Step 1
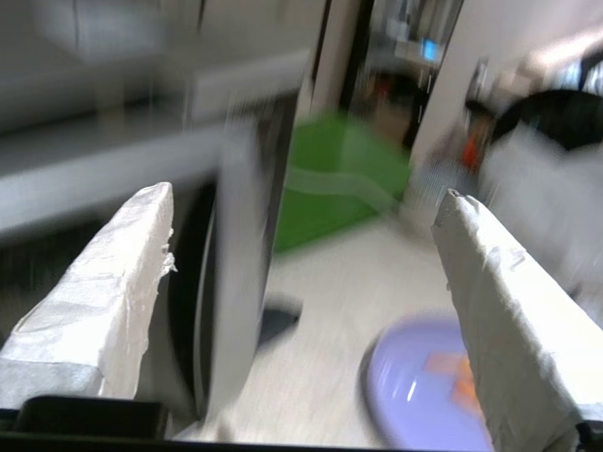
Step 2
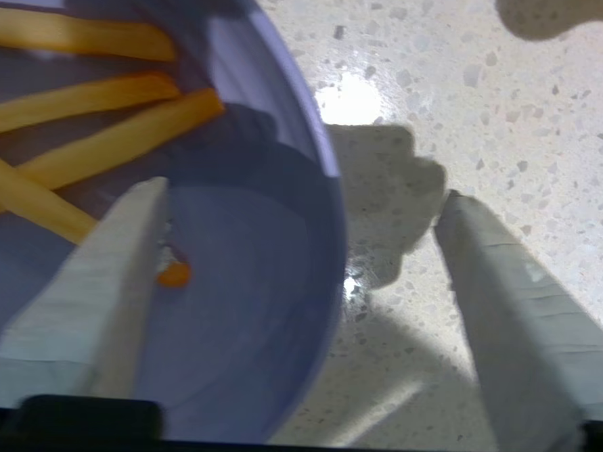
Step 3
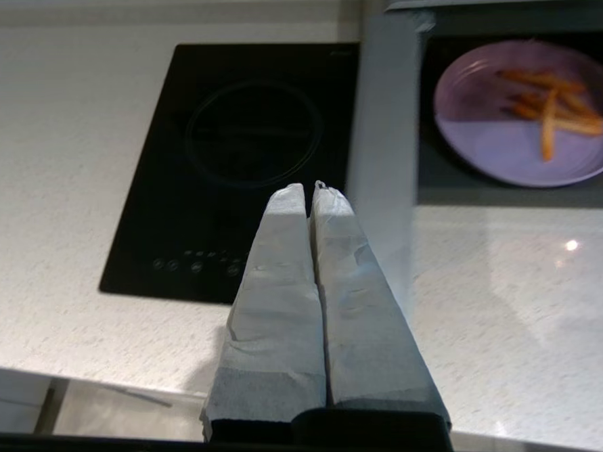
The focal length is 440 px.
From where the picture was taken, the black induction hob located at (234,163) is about 576 mm away.
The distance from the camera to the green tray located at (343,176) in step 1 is 697 mm.
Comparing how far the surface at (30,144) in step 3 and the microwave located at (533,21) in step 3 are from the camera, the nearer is the microwave located at (533,21) in step 3.
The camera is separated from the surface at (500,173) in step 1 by 585 mm.
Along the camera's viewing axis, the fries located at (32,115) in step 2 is 104 mm out.
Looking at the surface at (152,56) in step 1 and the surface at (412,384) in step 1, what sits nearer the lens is the surface at (152,56) in step 1.
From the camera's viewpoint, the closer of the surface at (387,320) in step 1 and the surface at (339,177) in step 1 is the surface at (387,320) in step 1.
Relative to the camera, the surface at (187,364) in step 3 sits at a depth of 463 mm.
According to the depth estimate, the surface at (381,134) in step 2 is 129 mm from the camera.
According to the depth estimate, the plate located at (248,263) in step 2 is 135 mm from the camera.
